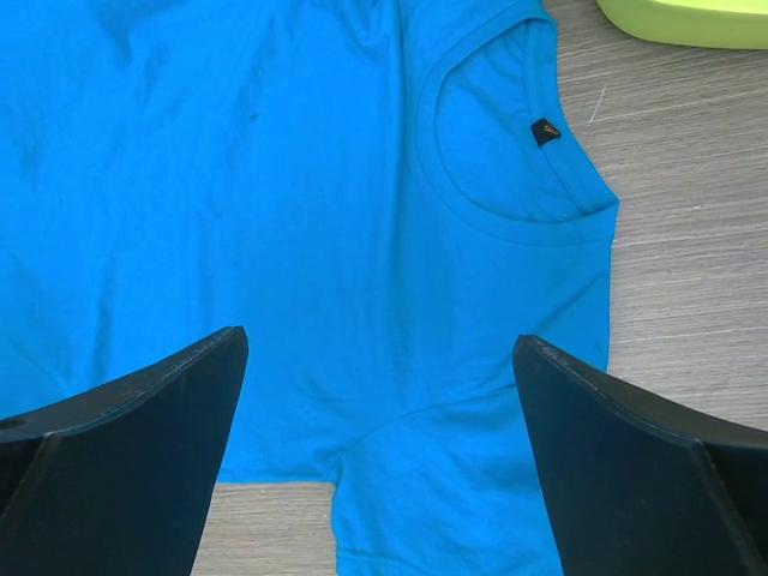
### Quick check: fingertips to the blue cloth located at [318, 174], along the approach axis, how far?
roughly 219 mm

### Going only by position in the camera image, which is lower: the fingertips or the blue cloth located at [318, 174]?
the fingertips

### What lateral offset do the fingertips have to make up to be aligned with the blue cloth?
left: 51 mm

